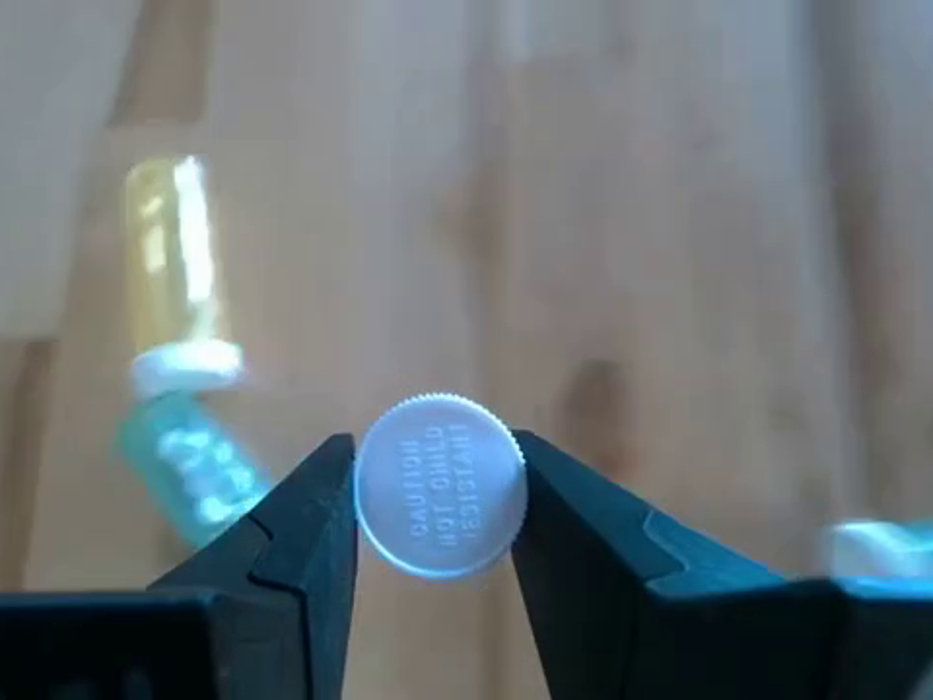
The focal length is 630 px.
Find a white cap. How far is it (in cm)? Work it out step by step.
Location: (438, 459)
Opposite edges: (440, 395), (440, 578)
Size in pixels = 578 − 395 = 183 px
Physical size ≈ 2.6 cm
Depth = focal length × physical size / size in pixels = 630 × 2.6 / 183 = 9.0 cm
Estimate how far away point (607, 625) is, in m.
0.07
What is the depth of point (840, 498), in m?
0.16
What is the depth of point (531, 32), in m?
0.19
